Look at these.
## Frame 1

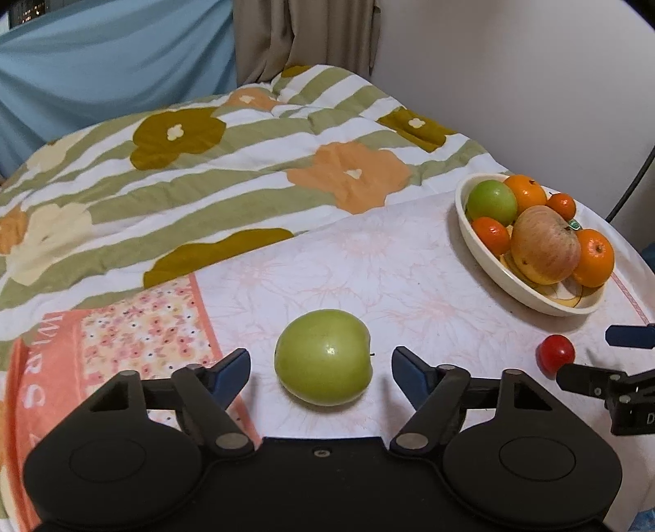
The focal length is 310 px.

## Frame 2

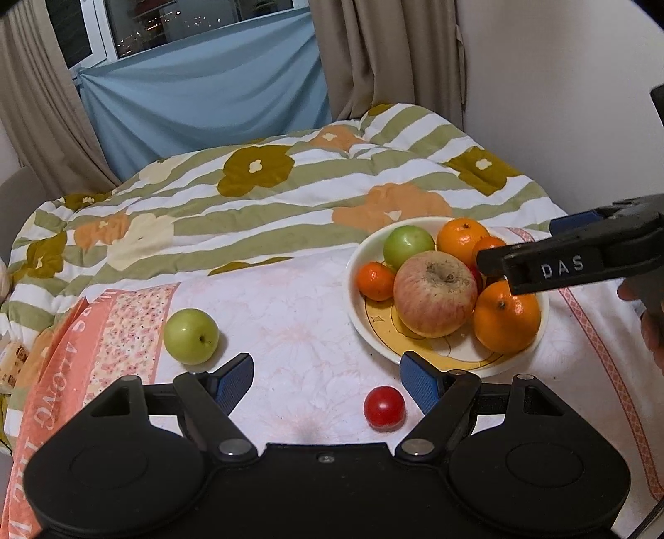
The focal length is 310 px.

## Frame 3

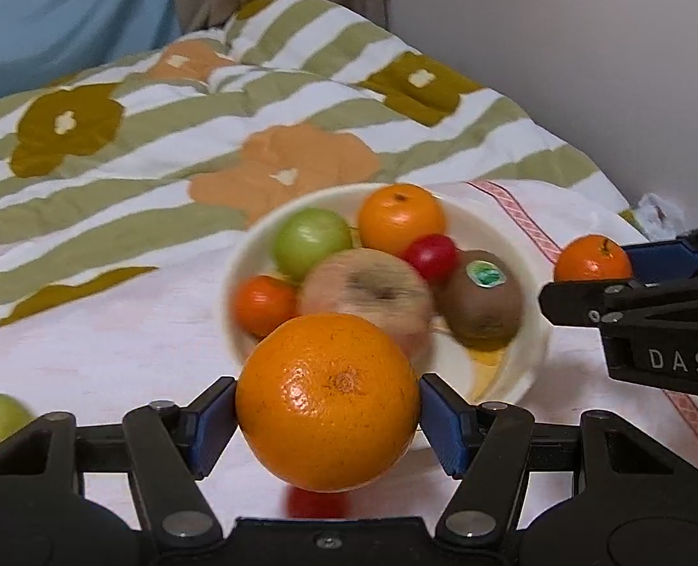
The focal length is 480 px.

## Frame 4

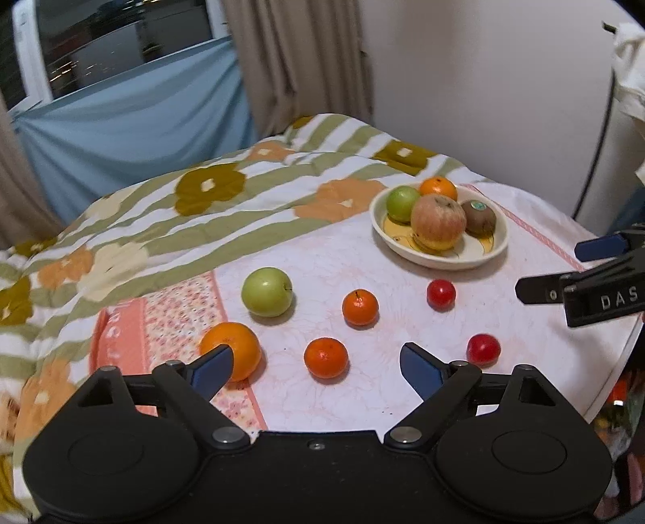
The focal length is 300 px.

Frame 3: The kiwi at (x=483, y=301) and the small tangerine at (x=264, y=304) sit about 12.7 cm from each other.
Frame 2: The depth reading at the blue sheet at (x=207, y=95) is 116.8 cm.
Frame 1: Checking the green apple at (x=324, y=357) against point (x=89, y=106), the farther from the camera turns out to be point (x=89, y=106).
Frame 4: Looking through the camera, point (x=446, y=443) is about 5.5 cm away.
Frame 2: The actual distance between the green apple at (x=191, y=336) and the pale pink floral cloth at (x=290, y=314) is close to 10.3 cm.
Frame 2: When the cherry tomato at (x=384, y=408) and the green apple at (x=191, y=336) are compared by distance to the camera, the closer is the cherry tomato.
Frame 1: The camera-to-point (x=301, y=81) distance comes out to 92.0 cm.
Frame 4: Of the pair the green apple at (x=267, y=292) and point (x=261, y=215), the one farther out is point (x=261, y=215).
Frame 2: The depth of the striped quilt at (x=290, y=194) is 80.9 cm.
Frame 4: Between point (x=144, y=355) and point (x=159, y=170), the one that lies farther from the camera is point (x=159, y=170).
